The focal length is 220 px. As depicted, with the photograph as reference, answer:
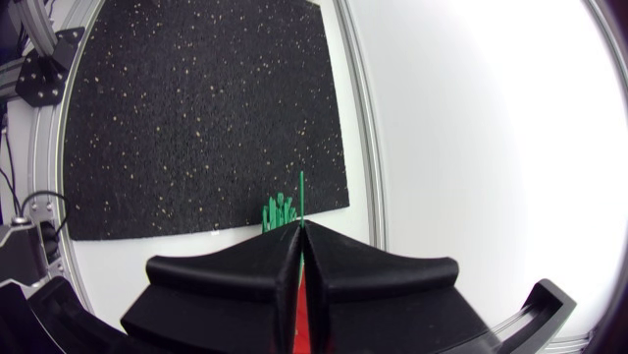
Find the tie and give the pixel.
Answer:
(301, 200)

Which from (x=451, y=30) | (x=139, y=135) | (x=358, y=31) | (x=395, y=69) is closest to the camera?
(x=139, y=135)

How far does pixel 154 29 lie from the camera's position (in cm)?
29.9

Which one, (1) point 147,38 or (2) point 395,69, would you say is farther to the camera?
(2) point 395,69

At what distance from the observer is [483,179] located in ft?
1.16

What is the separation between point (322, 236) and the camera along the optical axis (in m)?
0.08

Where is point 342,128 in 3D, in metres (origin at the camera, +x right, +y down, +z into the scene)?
(0.096, -0.094, 0.550)

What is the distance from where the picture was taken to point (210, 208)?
0.34 m

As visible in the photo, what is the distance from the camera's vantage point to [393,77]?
531 millimetres

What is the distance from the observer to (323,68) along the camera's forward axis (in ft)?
1.72

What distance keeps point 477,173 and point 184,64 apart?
0.62 meters

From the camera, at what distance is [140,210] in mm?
275

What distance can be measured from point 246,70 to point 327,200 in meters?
0.32

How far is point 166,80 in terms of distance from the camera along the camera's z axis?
12.45 inches

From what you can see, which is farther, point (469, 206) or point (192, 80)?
point (469, 206)

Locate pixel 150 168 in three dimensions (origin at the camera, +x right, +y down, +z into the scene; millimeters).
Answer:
(-244, 4, 293)

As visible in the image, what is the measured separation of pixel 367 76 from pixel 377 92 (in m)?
0.06

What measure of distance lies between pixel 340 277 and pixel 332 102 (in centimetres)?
52.0
